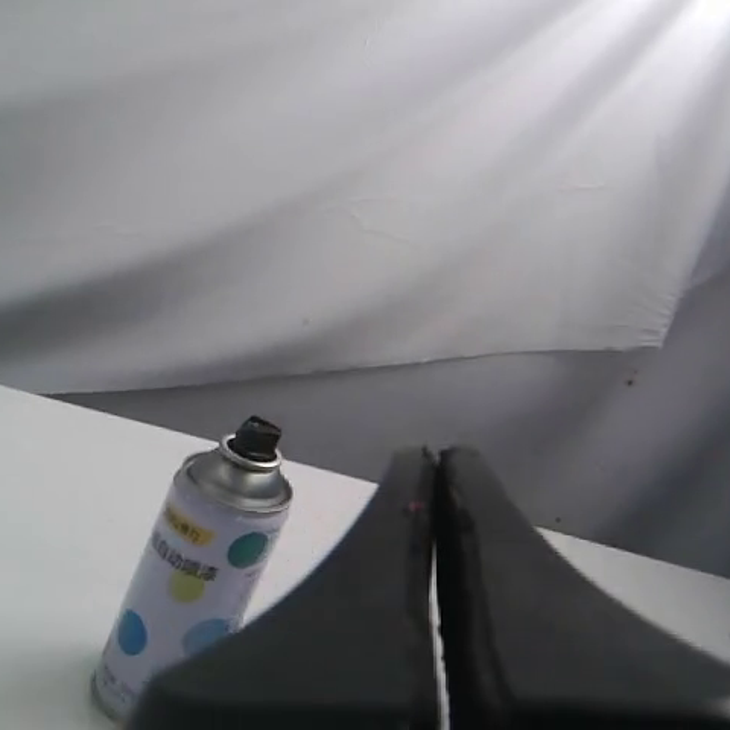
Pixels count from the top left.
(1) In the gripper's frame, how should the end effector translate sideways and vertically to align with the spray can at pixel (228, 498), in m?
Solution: left 0.097 meters and down 0.125 meters
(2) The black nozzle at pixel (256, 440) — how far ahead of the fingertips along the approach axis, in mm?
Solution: about 224 millimeters
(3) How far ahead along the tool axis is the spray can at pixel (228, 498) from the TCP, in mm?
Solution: about 202 millimeters
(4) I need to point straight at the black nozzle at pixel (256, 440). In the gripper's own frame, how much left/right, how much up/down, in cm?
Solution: left 8.7 centimeters and down 10.7 centimeters
